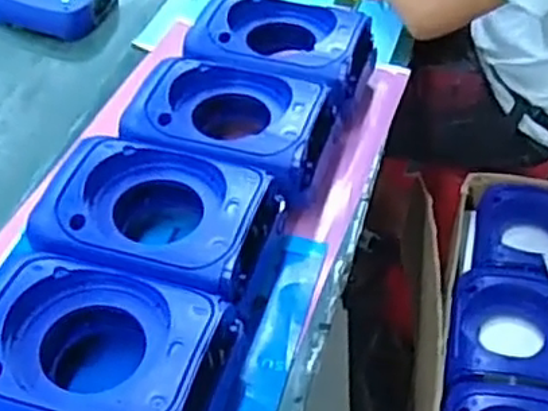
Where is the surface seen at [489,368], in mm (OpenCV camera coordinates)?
(299, 226, 1056)

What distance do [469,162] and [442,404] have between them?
45.6 cm

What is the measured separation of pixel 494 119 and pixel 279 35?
41.2 cm

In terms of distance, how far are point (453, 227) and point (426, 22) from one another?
0.35 m

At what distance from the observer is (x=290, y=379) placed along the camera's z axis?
75.2cm

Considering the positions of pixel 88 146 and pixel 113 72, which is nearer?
pixel 88 146

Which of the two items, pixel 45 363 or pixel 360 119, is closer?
pixel 45 363

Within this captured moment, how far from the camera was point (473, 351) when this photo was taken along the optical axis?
1.07 meters

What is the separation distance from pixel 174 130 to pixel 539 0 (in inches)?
21.36

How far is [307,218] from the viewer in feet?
2.92

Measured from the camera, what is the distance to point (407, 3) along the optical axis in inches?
43.31

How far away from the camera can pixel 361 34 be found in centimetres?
100.5

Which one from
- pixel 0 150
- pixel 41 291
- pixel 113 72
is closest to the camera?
pixel 41 291

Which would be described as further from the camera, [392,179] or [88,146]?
[392,179]

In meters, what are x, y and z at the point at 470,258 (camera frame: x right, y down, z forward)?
(0.322, 0.086, 1.259)

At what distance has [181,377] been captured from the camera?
0.63 m

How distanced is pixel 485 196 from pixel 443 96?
0.18 metres

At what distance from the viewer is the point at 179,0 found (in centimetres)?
120.3

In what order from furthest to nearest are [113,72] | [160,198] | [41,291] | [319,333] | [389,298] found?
[389,298] → [113,72] → [160,198] → [319,333] → [41,291]

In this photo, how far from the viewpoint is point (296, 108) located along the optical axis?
0.88 metres

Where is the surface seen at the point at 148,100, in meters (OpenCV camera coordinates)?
(-0.141, -0.118, 0.886)

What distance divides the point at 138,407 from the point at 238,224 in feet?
0.68

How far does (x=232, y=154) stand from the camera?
2.769 ft
